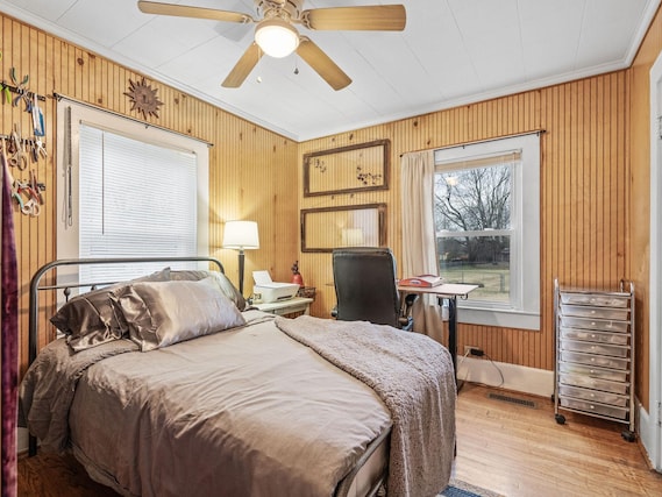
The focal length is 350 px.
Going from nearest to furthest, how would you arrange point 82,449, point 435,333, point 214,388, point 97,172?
point 214,388 < point 82,449 < point 97,172 < point 435,333

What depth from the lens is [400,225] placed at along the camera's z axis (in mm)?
3770

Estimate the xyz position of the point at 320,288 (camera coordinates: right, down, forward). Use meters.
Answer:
(-0.13, 0.48, 4.28)

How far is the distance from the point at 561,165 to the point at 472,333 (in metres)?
1.66

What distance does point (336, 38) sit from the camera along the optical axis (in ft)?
7.80

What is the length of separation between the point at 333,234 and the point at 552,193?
2191 millimetres

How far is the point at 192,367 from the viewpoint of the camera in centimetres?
154

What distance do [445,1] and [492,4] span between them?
292 millimetres

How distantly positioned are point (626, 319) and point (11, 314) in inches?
125

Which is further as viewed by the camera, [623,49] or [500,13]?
[623,49]

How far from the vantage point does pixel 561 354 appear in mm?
2645

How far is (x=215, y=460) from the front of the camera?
3.46 ft

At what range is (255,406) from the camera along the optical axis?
1.15m

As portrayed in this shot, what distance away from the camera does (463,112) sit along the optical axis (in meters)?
3.43

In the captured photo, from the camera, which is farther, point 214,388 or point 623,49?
point 623,49

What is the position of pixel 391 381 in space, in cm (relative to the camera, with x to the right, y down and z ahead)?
(23, 51, 137)

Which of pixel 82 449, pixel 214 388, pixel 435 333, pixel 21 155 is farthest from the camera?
pixel 435 333

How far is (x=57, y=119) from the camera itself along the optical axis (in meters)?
2.25

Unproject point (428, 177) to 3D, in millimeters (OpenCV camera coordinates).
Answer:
(971, -709, 3543)

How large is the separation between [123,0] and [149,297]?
5.70 ft

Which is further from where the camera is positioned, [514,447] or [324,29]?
[514,447]

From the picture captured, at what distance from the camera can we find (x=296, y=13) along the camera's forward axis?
1.86 meters

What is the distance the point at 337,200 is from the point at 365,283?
5.46 feet
